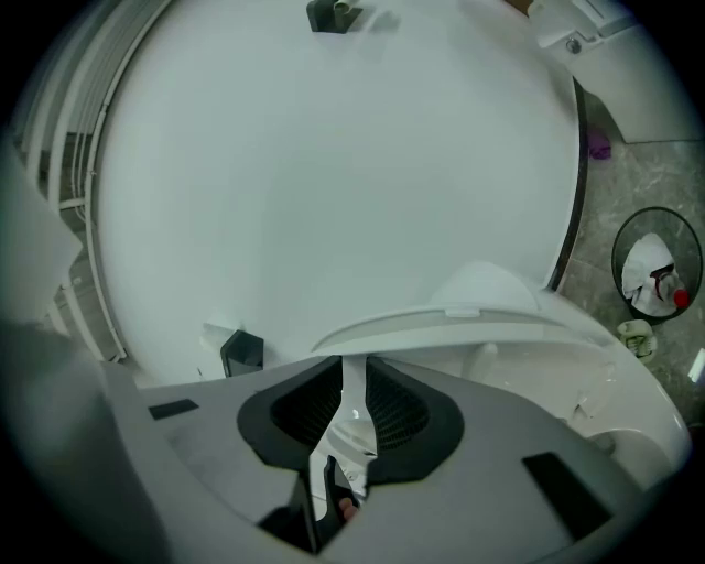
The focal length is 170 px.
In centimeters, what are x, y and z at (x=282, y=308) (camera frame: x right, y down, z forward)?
(-20.6, 10.1, 45.2)

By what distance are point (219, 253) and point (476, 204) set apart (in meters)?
0.715

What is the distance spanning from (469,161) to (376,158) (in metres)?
0.236

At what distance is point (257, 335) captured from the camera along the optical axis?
487 mm

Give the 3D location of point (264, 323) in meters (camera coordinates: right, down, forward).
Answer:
(-0.277, 0.154, 0.470)

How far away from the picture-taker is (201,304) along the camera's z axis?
0.463 meters

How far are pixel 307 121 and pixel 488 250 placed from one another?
0.565 m

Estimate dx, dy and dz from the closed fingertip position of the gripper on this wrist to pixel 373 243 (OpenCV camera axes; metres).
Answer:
(0.054, -0.124, 0.283)

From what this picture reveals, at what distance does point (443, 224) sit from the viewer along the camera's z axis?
0.367 m

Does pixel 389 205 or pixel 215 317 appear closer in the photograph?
pixel 389 205

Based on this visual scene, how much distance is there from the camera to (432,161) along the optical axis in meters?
0.323

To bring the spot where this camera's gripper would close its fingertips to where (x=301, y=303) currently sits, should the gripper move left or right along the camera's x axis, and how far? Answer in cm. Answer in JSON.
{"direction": "left", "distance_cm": 13.9}

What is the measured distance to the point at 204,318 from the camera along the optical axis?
480mm

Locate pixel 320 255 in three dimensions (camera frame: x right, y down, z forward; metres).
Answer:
(-0.084, -0.047, 0.401)

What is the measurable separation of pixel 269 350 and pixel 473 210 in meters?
0.742

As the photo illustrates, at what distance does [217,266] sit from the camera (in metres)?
0.420

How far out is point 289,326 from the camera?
47.0 cm

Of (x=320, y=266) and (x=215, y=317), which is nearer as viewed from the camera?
(x=320, y=266)

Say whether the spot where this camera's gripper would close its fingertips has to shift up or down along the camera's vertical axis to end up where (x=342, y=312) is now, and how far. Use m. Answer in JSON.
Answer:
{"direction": "down", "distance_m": 0.052}

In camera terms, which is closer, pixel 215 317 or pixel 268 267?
pixel 268 267

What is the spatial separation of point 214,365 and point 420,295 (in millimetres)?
874

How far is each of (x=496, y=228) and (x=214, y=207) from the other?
0.780 meters

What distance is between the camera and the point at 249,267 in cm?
41.7

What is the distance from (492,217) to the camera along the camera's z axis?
0.352 m

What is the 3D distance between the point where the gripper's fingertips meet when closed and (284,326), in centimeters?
43.0
